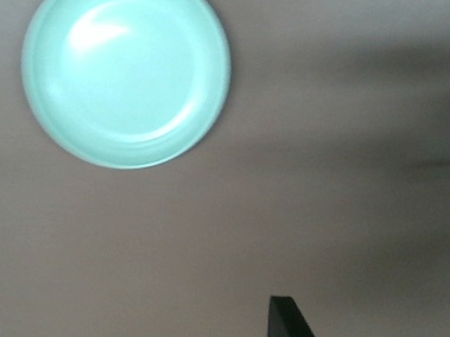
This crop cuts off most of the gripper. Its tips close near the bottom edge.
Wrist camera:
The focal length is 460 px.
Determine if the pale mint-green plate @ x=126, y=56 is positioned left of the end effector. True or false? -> True.
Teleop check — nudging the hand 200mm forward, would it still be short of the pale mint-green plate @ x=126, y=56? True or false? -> True.
